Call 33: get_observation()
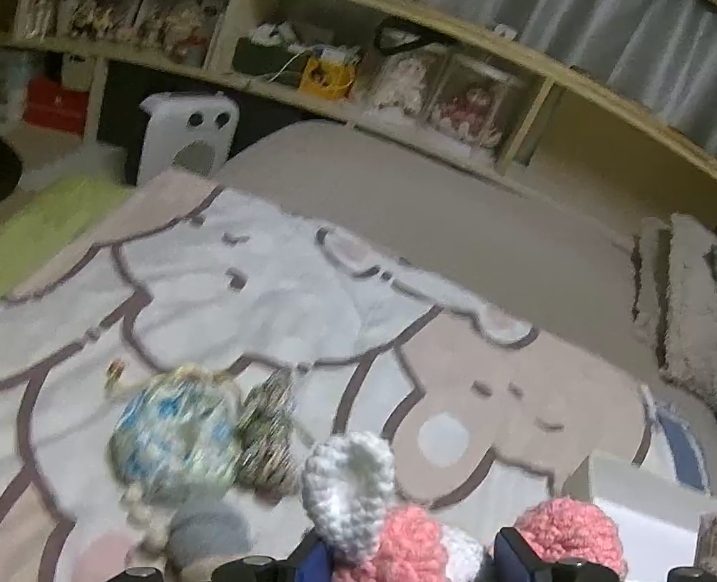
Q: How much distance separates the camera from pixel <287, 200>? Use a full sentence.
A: Relative to the camera, pixel <287, 200> sits at a depth of 71.9 centimetres.
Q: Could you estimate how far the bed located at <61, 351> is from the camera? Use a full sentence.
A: In this image, the depth of the bed located at <61, 351> is roughly 36.8 centimetres.
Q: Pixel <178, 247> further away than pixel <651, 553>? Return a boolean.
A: true
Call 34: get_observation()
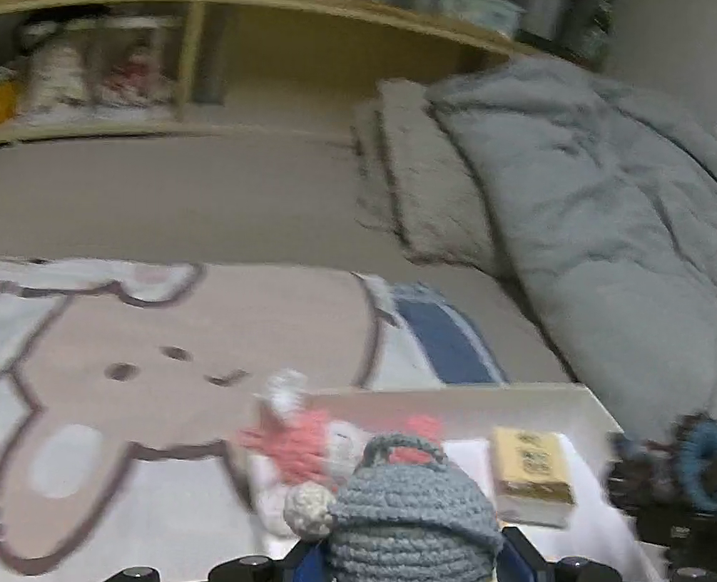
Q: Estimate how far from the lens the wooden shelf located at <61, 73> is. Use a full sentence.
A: The distance from the camera to the wooden shelf located at <61, 73> comes out to 88.6 centimetres.
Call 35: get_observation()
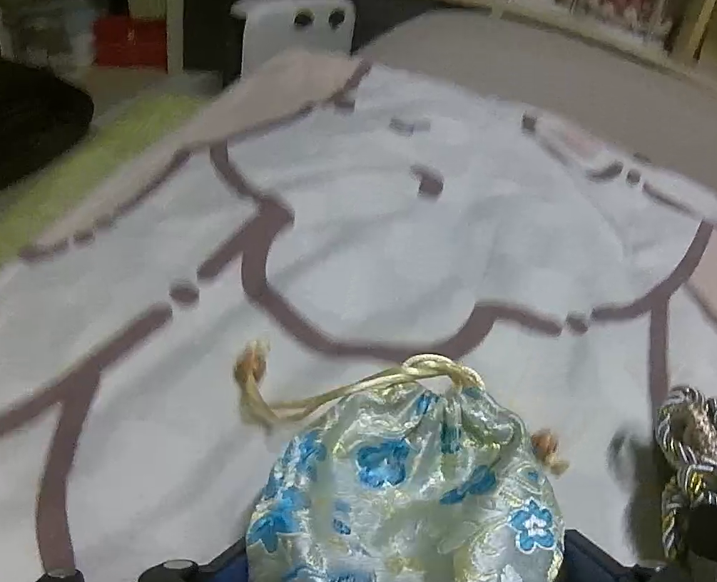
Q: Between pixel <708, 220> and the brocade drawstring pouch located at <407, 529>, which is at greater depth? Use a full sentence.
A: Of pixel <708, 220> and the brocade drawstring pouch located at <407, 529>, the one farther from the camera is pixel <708, 220>.
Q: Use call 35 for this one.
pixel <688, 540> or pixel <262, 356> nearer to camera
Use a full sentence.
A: Of pixel <688, 540> and pixel <262, 356>, the shallower in depth is pixel <688, 540>.
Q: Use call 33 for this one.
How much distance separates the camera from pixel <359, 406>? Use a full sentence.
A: Seen from the camera, pixel <359, 406> lies at a depth of 44.1 centimetres.
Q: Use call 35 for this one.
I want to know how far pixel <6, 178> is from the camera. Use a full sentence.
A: The camera depth at pixel <6, 178> is 70.5 centimetres.
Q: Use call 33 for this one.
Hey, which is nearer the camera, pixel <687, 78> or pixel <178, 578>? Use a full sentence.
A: Measured from the camera, the closer of pixel <687, 78> and pixel <178, 578> is pixel <178, 578>.
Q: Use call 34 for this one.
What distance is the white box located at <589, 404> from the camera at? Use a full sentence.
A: The camera is separated from the white box located at <589, 404> by 38.3 centimetres.
